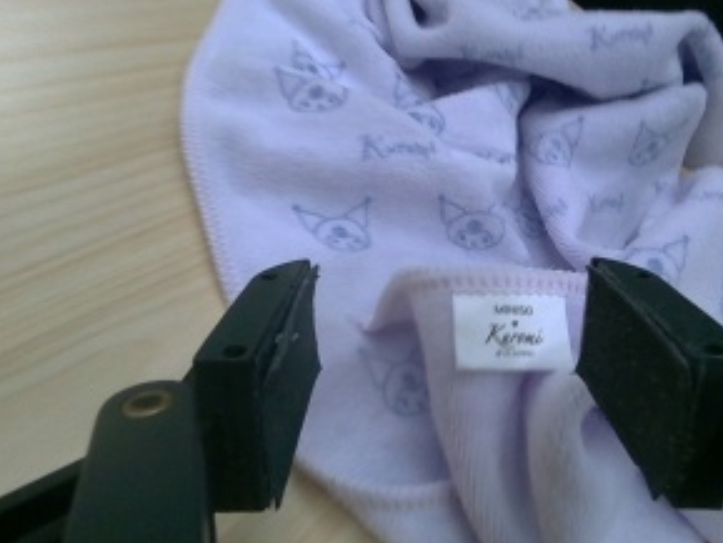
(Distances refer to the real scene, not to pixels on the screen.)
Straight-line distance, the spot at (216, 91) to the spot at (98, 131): 5 centimeters.
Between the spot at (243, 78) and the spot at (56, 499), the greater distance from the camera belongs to the spot at (243, 78).
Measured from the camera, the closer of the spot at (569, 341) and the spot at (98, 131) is the spot at (569, 341).
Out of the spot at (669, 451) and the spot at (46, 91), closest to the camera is the spot at (669, 451).
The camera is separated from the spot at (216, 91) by 21 centimeters.
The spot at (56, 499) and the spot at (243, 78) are 18 centimeters apart.
